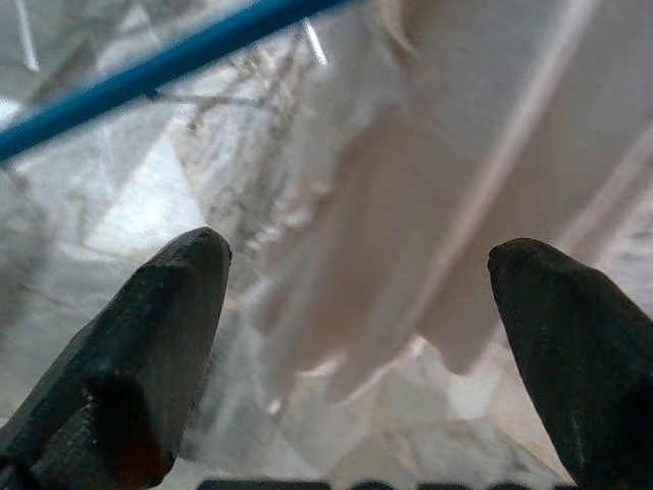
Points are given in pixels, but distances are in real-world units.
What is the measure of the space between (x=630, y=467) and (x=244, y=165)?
0.888 meters

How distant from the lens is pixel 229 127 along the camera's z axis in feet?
3.070

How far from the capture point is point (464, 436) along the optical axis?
0.733 meters

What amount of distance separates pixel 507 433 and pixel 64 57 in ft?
4.050

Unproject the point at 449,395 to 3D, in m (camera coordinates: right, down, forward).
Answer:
(0.226, 0.284, 0.757)

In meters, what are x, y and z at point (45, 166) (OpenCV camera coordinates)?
(-0.582, -0.153, 0.856)

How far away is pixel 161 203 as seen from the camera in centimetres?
84.4

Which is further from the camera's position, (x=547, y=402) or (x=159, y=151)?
(x=159, y=151)

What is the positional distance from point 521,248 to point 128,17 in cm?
122.4

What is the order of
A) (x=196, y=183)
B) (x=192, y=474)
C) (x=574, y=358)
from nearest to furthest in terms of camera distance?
1. (x=574, y=358)
2. (x=192, y=474)
3. (x=196, y=183)

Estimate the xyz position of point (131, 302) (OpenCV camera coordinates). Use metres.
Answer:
(-0.030, 0.010, 0.064)

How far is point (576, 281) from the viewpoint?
0.238 feet

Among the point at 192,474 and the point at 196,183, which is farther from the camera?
the point at 196,183

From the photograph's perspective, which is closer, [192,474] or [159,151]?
[192,474]

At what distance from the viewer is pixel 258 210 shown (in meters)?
0.859

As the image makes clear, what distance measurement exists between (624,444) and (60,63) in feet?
3.917

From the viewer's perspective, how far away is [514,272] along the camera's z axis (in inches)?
3.52

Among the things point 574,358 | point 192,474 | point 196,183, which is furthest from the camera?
point 196,183

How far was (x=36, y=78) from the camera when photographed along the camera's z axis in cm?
93.4

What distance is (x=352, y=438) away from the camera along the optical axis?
2.322ft

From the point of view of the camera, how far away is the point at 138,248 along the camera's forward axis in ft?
2.639

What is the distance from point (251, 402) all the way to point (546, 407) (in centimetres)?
70.0

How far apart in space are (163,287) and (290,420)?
70.6 cm
